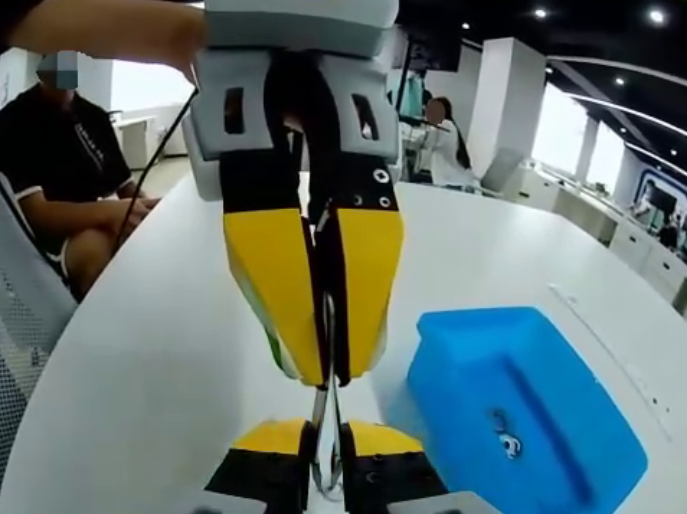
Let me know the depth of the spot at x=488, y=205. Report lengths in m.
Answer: 0.722m
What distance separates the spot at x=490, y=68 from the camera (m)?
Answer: 3.349m
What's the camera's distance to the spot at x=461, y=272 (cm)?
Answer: 36.0cm
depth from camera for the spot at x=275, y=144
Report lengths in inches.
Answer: 3.5in
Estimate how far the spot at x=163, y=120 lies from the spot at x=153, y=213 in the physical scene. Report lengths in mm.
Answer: 4240mm
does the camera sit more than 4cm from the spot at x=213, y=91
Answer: yes
